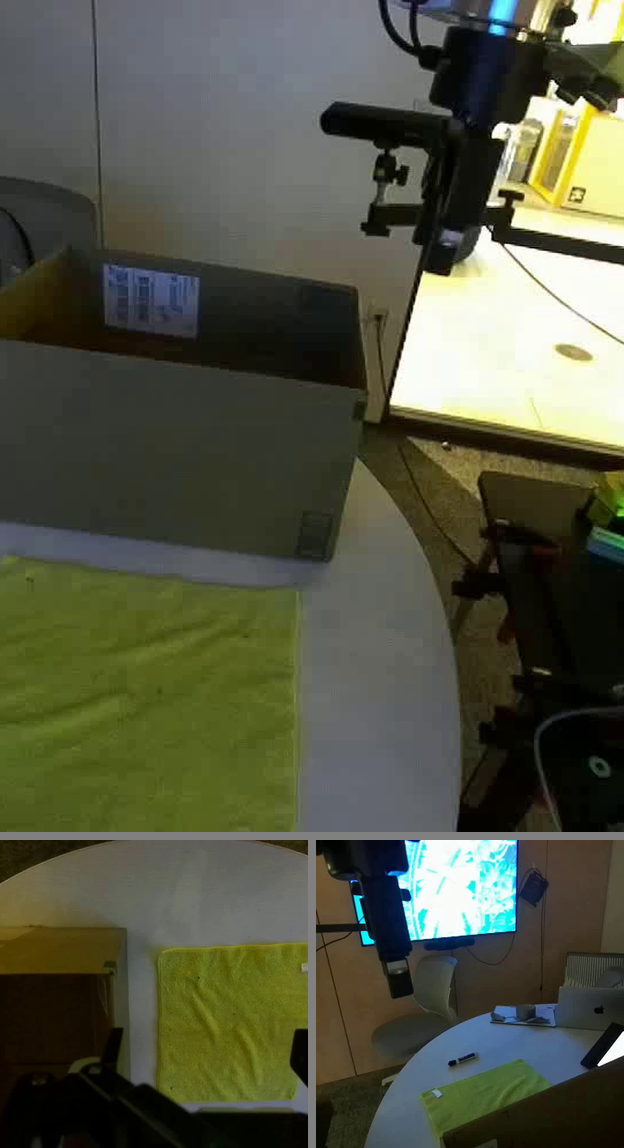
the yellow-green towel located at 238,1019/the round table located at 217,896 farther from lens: the yellow-green towel
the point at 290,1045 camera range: 67 cm
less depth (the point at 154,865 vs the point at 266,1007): the point at 154,865
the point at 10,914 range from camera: 56 cm
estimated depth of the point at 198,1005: 63 cm
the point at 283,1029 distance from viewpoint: 65 cm
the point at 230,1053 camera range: 68 cm
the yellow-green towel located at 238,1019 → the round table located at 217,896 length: 25 cm
